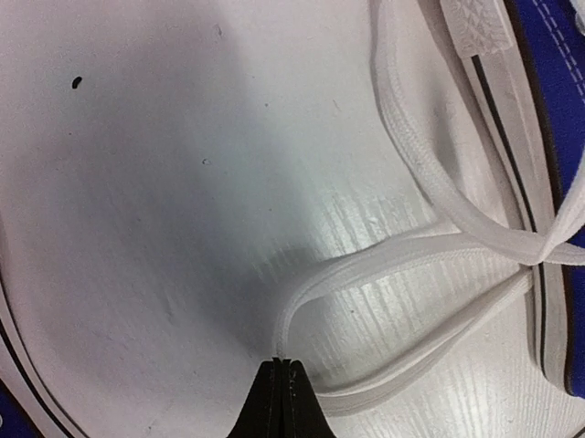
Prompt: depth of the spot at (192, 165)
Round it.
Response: 4 in.

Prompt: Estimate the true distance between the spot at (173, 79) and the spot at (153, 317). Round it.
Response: 3 in.

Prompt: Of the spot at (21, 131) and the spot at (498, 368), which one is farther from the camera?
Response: The spot at (498, 368).

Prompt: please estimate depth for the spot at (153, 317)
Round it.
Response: 4 in.

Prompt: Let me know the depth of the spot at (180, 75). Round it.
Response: 3 in.

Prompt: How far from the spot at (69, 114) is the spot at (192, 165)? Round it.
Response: 2 in.

